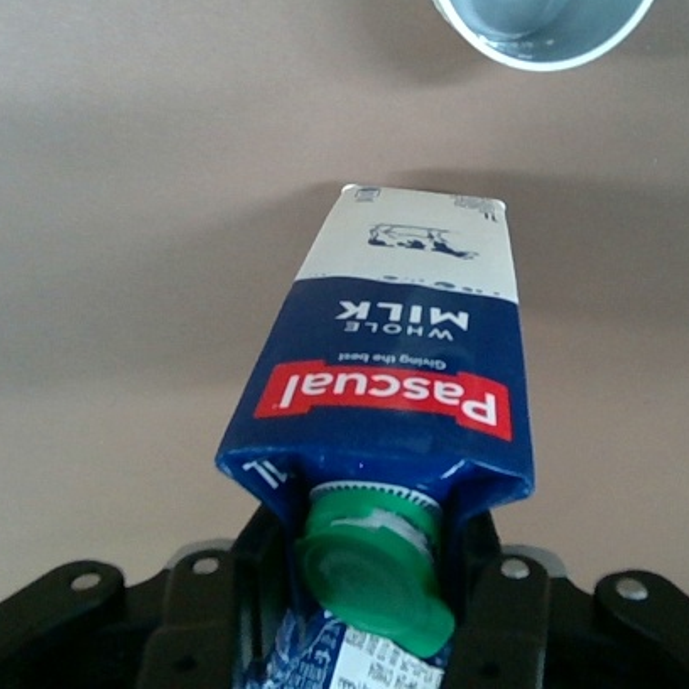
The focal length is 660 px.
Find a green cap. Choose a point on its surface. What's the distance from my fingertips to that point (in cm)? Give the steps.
Where the fingertips would meet: at (377, 538), depth ≈ 16.4 cm
Green cap: at (370, 537), depth ≈ 12.3 cm
Forward = object depth − fingertip depth = 12.3 − 16.4 = -4.1 cm
Right of the fingertips ≈ 0.1 cm
Down from the fingertips ≈ -1.6 cm
Total distance = √(forward² + right² + down²) = √((-4.1)² + 0.1² + (-1.6)²) = 4.4 cm
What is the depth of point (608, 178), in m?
0.347
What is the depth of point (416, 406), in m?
0.140
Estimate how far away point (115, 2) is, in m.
0.305
